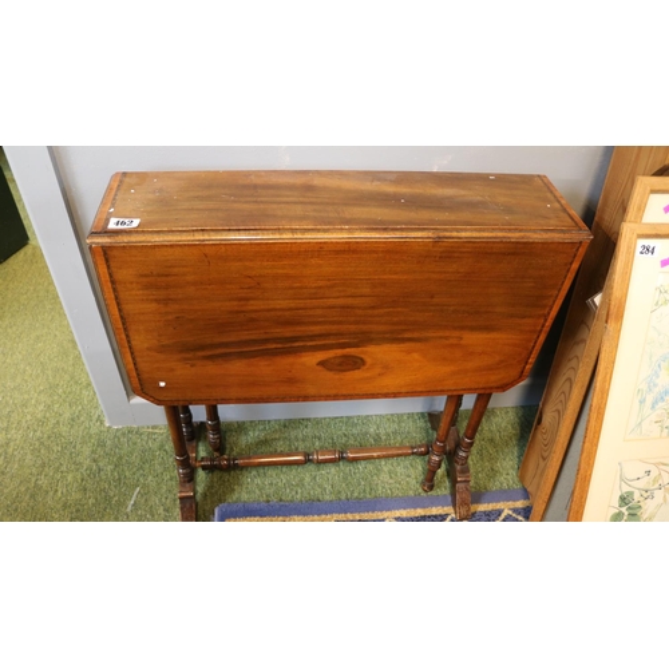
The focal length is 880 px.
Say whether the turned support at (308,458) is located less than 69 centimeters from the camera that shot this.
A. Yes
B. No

B. No

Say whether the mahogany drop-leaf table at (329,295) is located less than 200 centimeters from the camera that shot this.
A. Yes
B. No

A. Yes

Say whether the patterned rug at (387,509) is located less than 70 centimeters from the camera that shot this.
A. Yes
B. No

B. No

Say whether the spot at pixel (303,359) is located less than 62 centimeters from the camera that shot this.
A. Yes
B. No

B. No

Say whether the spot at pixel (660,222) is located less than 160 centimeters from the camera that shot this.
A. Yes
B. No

A. Yes

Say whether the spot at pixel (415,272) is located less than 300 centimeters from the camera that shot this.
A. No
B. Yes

B. Yes

